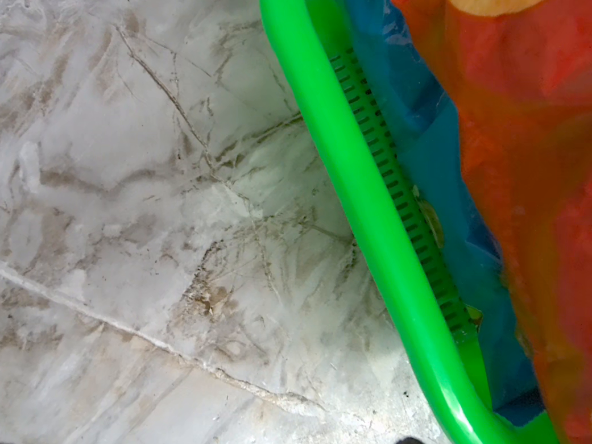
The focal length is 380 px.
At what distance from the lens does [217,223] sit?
0.222m

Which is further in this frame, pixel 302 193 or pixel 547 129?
pixel 302 193

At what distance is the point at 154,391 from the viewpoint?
0.671 ft

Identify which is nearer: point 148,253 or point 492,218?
point 492,218

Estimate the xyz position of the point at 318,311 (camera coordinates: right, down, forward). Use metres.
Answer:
(0.011, 0.050, 0.231)

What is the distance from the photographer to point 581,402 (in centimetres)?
11.9

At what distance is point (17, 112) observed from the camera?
0.200 metres

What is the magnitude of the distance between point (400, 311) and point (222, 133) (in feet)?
0.462

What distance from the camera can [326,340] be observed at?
0.757 ft

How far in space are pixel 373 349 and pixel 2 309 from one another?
0.715 ft

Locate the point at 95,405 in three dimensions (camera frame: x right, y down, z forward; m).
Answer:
(-0.114, 0.099, 0.196)

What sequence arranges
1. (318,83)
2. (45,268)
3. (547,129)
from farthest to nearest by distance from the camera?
1. (45,268)
2. (318,83)
3. (547,129)

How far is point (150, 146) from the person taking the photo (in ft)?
0.712

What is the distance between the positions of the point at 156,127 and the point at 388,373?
0.192 metres

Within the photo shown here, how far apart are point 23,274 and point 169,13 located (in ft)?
0.564

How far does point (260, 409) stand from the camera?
218 mm

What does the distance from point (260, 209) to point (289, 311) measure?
5.9 centimetres

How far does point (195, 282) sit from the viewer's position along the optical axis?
8.49 inches

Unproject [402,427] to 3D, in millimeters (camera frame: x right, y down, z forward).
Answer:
(58, 112, 236)

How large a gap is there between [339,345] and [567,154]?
0.151 metres

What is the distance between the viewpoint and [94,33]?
0.705 ft

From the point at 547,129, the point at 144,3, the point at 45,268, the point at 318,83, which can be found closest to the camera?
the point at 547,129

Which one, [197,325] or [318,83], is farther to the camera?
[197,325]
